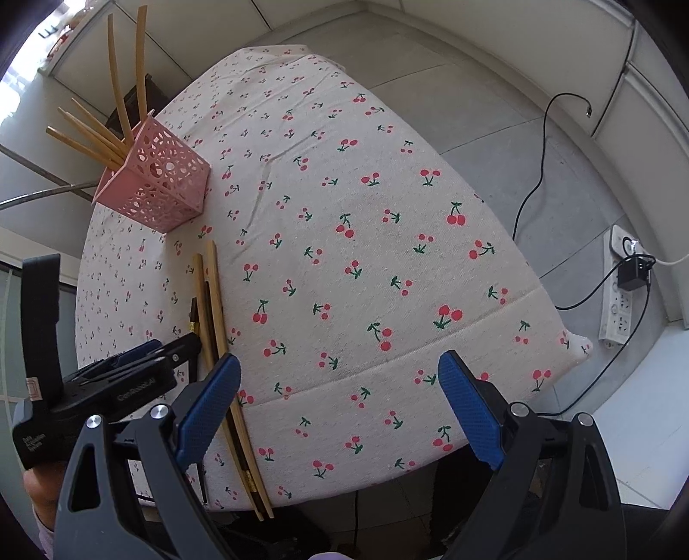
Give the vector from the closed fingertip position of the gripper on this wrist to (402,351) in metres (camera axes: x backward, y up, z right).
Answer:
(-0.023, -0.003, 0.036)

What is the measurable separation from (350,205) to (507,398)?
0.548 feet

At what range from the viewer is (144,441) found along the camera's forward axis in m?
0.050

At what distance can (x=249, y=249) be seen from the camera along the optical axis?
205 millimetres

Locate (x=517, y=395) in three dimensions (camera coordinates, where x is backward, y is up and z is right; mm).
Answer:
(-123, -67, 107)

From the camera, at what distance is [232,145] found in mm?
249

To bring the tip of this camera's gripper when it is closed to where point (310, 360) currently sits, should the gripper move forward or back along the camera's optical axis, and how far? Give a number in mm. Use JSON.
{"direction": "forward", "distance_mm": 39}

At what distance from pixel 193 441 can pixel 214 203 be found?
0.228m

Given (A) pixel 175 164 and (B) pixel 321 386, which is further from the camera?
(A) pixel 175 164

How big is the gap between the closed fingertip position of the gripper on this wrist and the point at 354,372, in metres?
0.035

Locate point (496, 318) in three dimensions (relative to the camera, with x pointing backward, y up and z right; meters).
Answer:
(-0.138, -0.020, 0.093)

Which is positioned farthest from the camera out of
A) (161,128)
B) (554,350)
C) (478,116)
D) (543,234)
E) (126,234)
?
(478,116)

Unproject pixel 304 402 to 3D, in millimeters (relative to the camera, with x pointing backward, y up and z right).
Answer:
(-163, -78, -24)

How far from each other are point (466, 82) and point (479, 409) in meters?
0.747

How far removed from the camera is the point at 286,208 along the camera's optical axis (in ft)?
0.662

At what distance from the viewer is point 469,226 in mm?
155

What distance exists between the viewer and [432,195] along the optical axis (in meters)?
0.168

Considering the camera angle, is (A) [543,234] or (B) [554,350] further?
(A) [543,234]

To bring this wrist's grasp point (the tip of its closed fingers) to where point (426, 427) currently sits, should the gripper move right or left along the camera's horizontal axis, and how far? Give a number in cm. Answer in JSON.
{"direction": "right", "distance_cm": 5.1}

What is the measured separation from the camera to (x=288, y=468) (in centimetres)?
15.4

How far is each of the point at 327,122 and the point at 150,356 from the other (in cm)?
24.0

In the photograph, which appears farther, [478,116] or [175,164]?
[478,116]

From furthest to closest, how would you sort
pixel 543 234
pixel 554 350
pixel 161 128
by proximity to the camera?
pixel 543 234
pixel 161 128
pixel 554 350

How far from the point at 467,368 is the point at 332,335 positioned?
9.4 cm

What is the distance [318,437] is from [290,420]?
23 mm

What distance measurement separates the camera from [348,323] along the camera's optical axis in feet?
0.546

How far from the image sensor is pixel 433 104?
48.7cm
